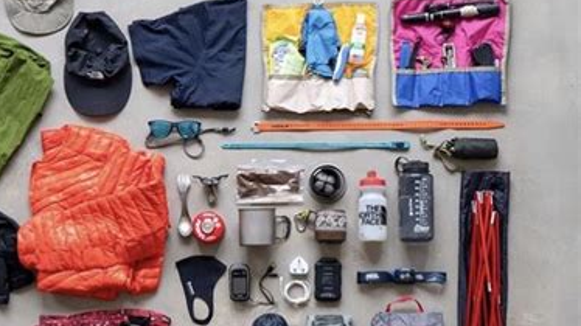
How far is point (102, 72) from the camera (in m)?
2.97
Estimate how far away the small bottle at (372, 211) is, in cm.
285.2
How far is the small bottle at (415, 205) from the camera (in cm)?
283.8
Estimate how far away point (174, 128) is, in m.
2.93
